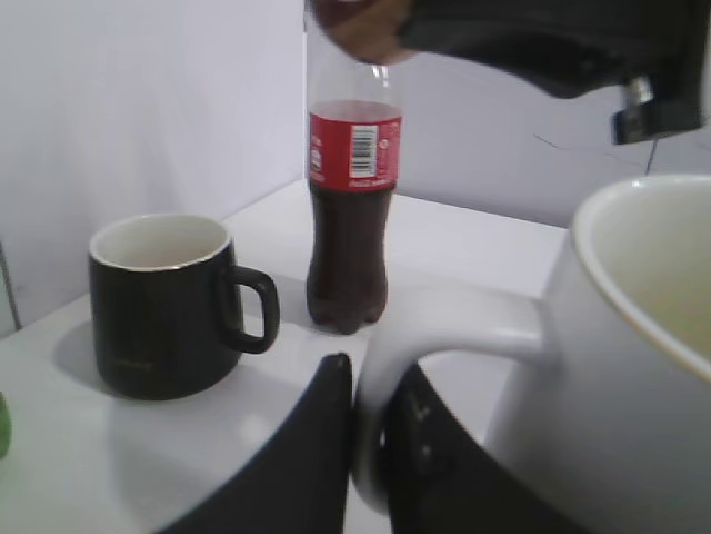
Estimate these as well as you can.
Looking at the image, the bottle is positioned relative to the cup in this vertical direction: up.
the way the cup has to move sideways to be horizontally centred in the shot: right.
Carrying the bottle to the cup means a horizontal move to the left in the frame.
